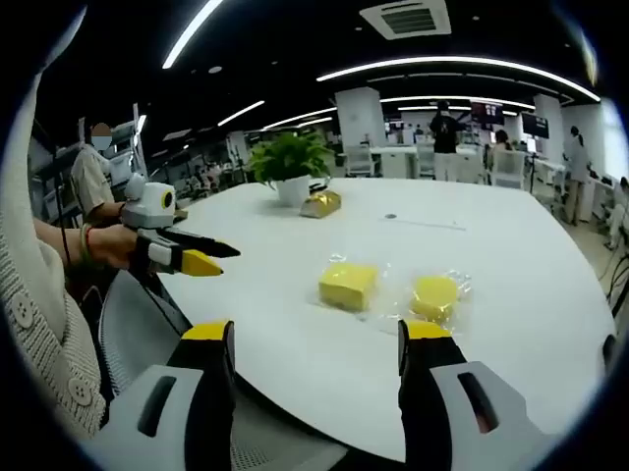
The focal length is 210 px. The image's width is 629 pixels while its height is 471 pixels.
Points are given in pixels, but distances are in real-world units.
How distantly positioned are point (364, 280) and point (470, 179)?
122.69 inches

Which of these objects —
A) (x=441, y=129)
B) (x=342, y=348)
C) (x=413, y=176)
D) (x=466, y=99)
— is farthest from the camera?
(x=466, y=99)

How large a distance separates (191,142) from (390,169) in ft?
17.070

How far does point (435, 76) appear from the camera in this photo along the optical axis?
3495mm

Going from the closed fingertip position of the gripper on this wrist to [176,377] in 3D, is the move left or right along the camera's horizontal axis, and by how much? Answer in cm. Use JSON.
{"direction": "left", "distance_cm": 6.1}

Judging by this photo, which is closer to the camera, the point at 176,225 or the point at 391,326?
the point at 391,326

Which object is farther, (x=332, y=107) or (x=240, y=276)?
(x=332, y=107)

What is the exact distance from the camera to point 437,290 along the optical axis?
10.63 inches

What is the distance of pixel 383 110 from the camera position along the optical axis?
4.857m

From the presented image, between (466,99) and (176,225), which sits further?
(466,99)

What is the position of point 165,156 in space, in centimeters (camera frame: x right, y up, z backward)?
(-416.4, 212.7, -436.2)

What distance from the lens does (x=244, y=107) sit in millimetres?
4602

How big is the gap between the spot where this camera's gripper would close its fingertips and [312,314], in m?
0.224

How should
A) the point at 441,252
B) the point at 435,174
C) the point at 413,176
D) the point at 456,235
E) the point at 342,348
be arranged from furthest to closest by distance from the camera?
the point at 413,176 > the point at 435,174 > the point at 456,235 > the point at 441,252 > the point at 342,348

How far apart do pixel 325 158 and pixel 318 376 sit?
0.854 meters

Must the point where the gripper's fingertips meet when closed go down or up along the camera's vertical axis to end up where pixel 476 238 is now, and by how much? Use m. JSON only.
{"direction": "up", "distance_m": 0.040}

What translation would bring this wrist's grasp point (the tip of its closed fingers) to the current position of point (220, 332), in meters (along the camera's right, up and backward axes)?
(-0.059, 0.006, 0.040)

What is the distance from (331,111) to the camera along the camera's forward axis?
16.526ft

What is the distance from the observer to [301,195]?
2.976 feet

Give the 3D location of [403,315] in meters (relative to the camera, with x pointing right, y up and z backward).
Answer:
(0.139, -0.131, -0.290)

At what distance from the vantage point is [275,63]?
2.989 metres

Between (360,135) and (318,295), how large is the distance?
5.426 meters

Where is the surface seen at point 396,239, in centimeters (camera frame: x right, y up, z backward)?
(20.8, -1.8, -50.8)

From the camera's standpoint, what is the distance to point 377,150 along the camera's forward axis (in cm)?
311.9

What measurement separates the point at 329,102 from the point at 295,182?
530.7 centimetres

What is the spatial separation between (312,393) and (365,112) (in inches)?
228.30

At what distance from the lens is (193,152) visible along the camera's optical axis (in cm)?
478.7
